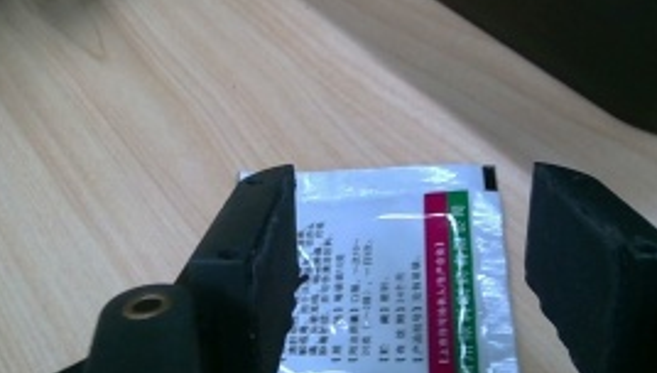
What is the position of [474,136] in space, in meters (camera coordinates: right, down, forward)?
(0.049, -0.017, 0.173)

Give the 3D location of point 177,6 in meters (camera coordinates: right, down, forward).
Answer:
(-0.063, -0.076, 0.225)

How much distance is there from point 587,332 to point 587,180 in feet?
0.09

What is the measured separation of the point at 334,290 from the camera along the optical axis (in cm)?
16.4

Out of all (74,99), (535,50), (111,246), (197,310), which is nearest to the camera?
(197,310)

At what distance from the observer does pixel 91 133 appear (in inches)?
8.27

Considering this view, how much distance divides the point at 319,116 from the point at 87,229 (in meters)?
0.09

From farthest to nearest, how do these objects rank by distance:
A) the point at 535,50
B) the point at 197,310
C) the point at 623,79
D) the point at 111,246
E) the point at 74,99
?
the point at 74,99 → the point at 111,246 → the point at 535,50 → the point at 623,79 → the point at 197,310

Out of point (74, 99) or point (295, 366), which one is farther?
point (74, 99)

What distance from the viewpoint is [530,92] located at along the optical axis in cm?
17.4

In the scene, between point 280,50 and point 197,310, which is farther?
point 280,50

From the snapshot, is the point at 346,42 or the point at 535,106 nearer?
the point at 535,106

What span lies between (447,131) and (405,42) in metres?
0.04

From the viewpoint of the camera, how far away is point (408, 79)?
18.7 centimetres

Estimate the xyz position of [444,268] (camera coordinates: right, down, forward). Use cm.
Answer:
(3.5, 2.4, 15.9)

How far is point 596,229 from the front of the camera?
74mm

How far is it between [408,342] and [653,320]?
0.299 ft

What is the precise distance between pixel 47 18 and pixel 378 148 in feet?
0.54

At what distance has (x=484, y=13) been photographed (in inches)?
6.98

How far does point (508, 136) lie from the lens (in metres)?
0.17

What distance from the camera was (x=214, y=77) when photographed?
0.21m

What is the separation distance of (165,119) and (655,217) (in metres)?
0.17

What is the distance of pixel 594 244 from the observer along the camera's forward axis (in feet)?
0.24
